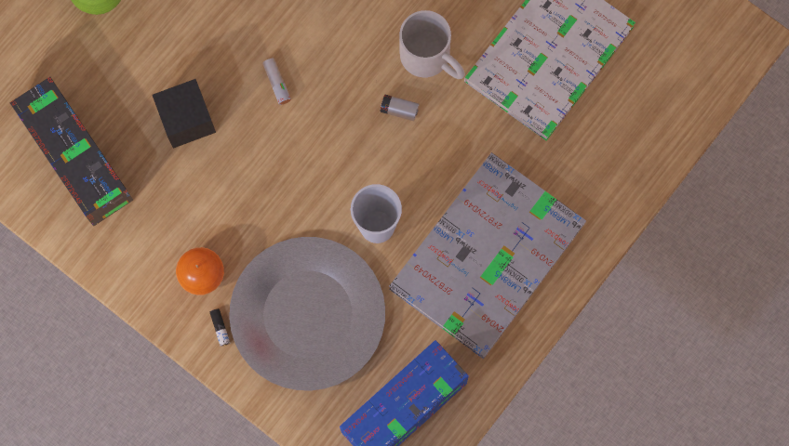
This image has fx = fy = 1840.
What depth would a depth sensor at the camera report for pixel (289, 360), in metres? approximately 2.50 metres
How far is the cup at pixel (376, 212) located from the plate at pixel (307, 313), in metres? approximately 0.17 metres
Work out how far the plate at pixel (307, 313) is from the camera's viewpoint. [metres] approximately 2.52 metres
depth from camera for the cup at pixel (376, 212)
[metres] approximately 2.55 metres
